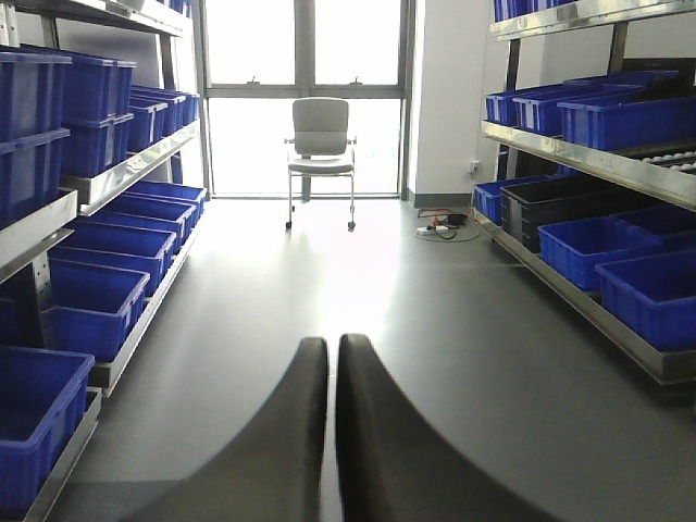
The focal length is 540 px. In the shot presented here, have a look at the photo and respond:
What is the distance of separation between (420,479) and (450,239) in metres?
3.405

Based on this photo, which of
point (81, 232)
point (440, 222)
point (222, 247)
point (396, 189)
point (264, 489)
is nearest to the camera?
point (264, 489)

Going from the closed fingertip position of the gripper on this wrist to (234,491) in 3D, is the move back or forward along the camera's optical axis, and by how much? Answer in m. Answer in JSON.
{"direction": "back", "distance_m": 0.058}

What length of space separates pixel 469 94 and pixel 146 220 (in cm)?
266.0

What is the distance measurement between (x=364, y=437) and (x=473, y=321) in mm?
2322

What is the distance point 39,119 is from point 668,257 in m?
2.001

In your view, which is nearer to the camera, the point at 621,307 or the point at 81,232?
the point at 621,307

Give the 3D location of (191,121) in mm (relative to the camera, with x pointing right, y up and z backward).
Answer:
(-761, 617, -2848)

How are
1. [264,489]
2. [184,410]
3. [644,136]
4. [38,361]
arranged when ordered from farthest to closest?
[644,136] > [184,410] > [38,361] > [264,489]

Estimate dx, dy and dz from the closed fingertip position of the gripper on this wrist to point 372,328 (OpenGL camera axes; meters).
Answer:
(0.154, -0.354, -2.127)

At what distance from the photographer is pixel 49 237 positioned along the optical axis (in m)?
1.211

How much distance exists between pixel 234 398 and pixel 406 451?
1782 mm

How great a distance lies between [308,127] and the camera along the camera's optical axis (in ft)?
12.989

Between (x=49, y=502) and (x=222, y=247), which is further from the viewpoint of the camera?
(x=222, y=247)

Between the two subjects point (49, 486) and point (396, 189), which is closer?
point (49, 486)

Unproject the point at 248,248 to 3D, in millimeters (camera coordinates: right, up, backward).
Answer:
(-536, -67, -3294)

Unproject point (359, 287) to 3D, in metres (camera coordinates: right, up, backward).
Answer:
(0.119, -0.251, -2.674)

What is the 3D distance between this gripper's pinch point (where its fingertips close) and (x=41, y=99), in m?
1.174

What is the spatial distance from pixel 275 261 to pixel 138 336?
50.29 inches

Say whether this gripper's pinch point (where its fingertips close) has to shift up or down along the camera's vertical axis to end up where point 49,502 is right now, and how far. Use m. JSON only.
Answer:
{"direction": "down", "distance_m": 0.520}

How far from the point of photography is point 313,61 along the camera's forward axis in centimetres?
433.6

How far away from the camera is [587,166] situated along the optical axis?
6.622 ft

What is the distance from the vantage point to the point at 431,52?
13.013ft

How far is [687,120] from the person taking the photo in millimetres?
1900

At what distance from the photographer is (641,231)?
2170mm

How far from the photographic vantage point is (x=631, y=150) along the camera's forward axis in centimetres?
188.5

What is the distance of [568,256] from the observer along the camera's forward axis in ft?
7.079
